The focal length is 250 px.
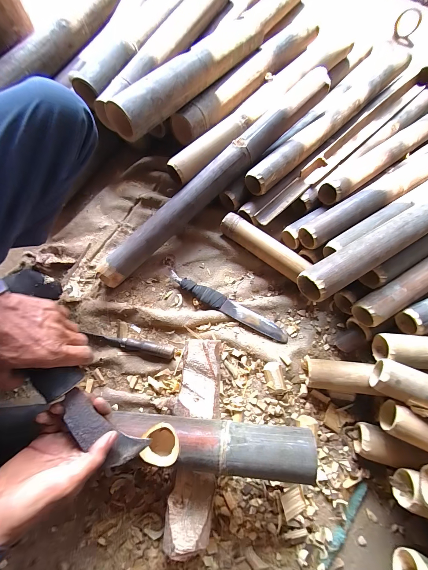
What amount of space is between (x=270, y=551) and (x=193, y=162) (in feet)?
2.444

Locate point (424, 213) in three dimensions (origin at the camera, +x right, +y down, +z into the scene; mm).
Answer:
(382, -129, 445)

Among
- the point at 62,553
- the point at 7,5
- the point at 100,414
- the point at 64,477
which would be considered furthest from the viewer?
the point at 7,5

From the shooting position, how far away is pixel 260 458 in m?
0.351

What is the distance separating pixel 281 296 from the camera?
544mm

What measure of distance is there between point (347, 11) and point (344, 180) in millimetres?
887

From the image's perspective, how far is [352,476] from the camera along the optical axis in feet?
1.469

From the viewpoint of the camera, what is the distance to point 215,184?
0.534m

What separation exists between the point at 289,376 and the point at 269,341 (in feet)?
0.256

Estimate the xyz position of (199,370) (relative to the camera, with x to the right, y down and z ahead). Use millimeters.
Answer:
(-27, 159, 454)

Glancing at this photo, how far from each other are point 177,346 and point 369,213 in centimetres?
48.7

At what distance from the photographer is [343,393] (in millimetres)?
469

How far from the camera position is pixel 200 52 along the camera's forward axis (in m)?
0.526

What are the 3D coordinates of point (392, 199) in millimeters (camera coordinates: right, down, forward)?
(386, -185, 529)

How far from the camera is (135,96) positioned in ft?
1.497

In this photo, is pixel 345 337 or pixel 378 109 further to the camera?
pixel 378 109

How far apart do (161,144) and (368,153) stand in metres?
0.506

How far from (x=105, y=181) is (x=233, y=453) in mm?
655

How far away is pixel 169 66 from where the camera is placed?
1.633ft

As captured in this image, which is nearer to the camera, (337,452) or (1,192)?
(1,192)

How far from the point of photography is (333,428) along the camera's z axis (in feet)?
1.542

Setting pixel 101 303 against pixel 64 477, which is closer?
pixel 64 477

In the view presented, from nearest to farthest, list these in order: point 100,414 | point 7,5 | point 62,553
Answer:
point 100,414, point 62,553, point 7,5
